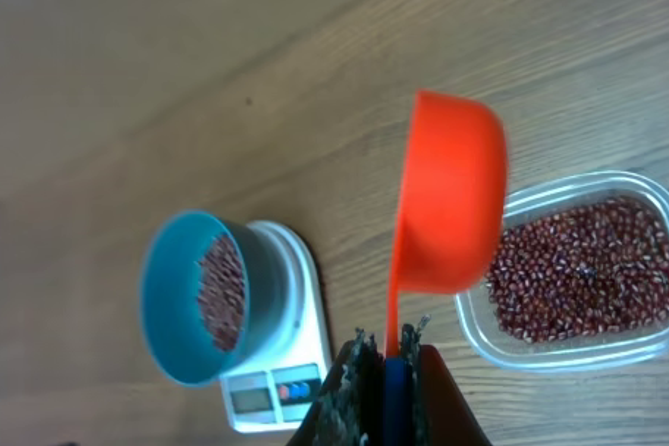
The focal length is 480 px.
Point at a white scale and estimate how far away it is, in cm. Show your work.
Position in the image: (270, 386)
Edges: (264, 430), (299, 238)
Size in pixels = √((299 − 264)² + (430 − 238)²) = 195 px
True size ≈ 20.9 cm
Distance = focal length × true size / size in pixels = 480 × 20.9 / 195 = 51.4 cm
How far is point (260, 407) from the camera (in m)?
0.51
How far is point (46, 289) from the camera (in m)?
0.81
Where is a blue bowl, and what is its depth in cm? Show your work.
Position in the image: (192, 360)
Edges: (178, 382), (235, 225)
Size in pixels = √((235 − 178)² + (382 − 225)²) = 167 px
True size ≈ 16.6 cm
Distance = focal length × true size / size in pixels = 480 × 16.6 / 167 = 47.7 cm
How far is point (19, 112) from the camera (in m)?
0.63
